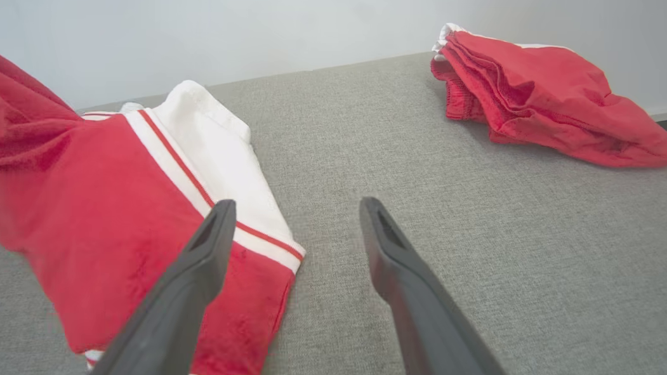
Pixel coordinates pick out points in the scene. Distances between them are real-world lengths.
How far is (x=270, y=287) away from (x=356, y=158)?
0.412 ft

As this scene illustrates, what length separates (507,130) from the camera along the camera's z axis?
0.229 m

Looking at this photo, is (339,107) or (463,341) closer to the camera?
(463,341)

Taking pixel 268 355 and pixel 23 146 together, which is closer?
pixel 268 355

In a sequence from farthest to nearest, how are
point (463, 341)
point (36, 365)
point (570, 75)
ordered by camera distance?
point (570, 75)
point (36, 365)
point (463, 341)

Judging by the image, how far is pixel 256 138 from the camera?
27.5cm

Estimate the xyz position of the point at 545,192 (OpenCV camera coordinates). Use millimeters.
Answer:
(140, 3, 214)

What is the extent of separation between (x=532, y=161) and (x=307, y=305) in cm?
19.3

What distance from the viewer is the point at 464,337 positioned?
61 millimetres

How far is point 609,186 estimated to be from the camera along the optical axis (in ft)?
0.716

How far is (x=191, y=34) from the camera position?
514 millimetres

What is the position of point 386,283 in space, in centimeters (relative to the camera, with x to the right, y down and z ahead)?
(1.4, 2.6, 8.3)

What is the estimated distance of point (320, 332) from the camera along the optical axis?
0.499 ft

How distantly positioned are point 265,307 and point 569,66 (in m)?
0.329

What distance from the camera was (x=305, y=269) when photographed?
0.580ft

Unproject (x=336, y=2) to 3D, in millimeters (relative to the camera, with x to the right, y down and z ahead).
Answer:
(5, -303, 520)

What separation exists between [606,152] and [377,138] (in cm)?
16.0

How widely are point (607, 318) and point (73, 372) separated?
0.879 ft

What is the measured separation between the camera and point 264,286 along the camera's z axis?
0.520ft

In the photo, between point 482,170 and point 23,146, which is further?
point 482,170

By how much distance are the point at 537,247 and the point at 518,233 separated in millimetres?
12

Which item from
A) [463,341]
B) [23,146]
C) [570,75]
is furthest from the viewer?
[570,75]

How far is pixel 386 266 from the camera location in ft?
0.273
